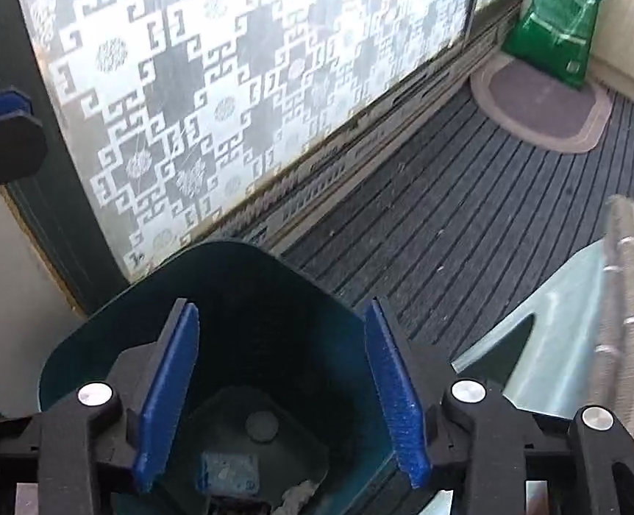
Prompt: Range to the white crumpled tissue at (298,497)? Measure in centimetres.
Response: Somewhere near 47.7 centimetres.

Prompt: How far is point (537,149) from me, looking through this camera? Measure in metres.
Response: 0.909 metres or so.

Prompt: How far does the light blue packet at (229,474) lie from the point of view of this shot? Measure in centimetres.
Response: Looks like 48.8 centimetres.

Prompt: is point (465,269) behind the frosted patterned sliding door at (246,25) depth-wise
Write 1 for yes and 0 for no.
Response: 1

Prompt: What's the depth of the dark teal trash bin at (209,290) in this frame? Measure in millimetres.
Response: Roughly 398 millimetres from the viewpoint.

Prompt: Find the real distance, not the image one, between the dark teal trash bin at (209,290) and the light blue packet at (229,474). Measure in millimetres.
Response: About 248 millimetres.

